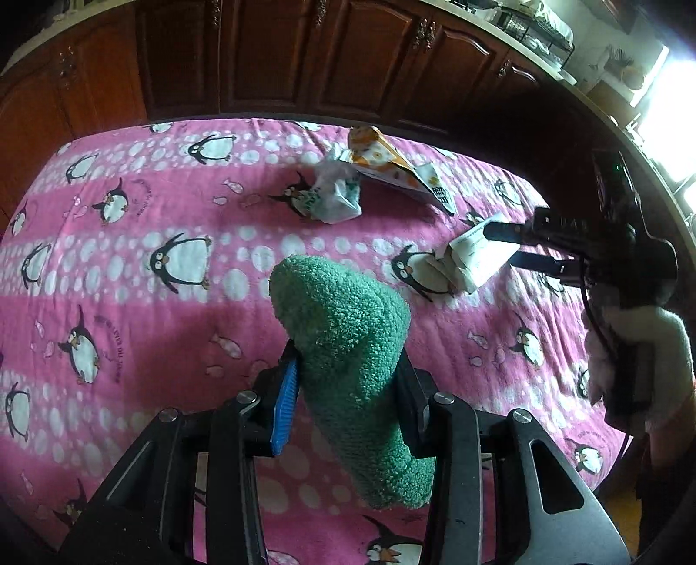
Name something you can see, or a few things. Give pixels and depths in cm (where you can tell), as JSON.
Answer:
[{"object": "white fluffy sleeve", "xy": [671, 355]}, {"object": "green fuzzy sock", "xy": [348, 348], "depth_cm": 10.2}, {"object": "pink penguin-print cloth", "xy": [131, 226], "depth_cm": 17.3}, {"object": "orange-and-white snack packet", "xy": [392, 167], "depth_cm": 19.1}, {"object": "crumpled white wrapper", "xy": [335, 196], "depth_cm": 19.1}]

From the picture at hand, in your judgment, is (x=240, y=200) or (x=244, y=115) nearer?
(x=240, y=200)

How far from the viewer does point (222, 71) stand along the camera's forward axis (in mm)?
748

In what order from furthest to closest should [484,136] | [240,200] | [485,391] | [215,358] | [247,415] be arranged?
[484,136], [240,200], [485,391], [215,358], [247,415]

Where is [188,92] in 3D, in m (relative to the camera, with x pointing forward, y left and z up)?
(0.787, 0.675, 0.834)

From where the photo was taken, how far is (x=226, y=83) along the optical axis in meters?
0.810

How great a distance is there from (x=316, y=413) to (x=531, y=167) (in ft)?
5.325

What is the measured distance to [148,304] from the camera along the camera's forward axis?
153 millimetres

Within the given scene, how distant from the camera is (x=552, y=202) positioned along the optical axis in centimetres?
103.0

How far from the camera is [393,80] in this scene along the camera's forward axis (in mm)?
906

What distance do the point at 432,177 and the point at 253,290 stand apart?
0.683 feet

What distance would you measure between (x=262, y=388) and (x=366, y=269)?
137 mm

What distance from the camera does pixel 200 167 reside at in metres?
0.214

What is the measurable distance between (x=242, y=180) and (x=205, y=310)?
0.408 feet

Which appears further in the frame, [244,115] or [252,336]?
[244,115]

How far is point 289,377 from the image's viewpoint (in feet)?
0.306

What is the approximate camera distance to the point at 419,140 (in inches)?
48.45

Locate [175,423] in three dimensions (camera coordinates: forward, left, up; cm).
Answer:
(6.1, 5.1, -4.2)
